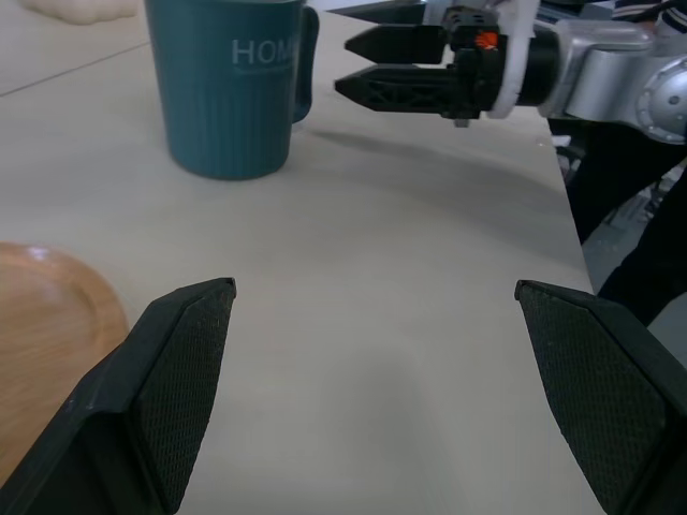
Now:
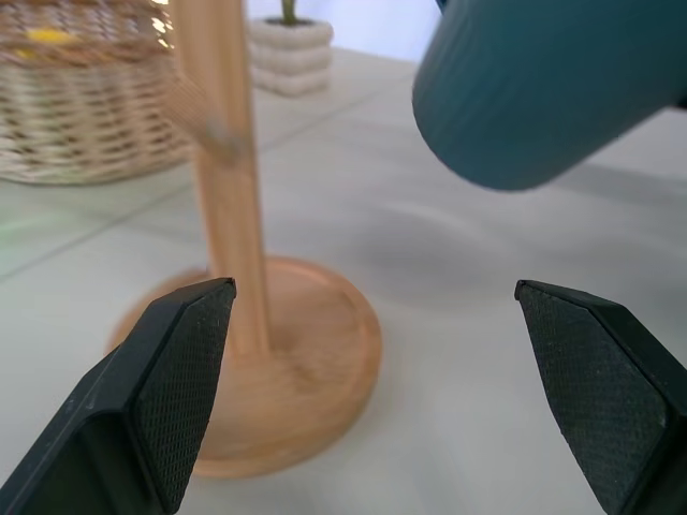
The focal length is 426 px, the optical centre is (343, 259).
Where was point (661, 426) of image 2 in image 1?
on the gripper
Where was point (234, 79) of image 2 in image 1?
out of view
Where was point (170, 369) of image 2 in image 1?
on the gripper
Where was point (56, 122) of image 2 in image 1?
out of view
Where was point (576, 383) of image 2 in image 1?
on the gripper
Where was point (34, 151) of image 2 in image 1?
out of view
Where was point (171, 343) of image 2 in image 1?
on the gripper
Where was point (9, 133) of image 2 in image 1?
out of view
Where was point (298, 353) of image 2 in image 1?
[22, 390]
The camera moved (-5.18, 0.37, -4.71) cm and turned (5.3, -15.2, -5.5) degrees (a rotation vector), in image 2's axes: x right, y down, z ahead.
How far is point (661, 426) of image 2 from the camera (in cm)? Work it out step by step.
Match in image 1: it moves with the camera, so can't triangulate
Depth by eye ~ 5.9 cm
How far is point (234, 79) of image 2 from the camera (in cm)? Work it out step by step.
Match in image 1: out of view, so can't triangulate
Depth by eye ~ 13.3 cm
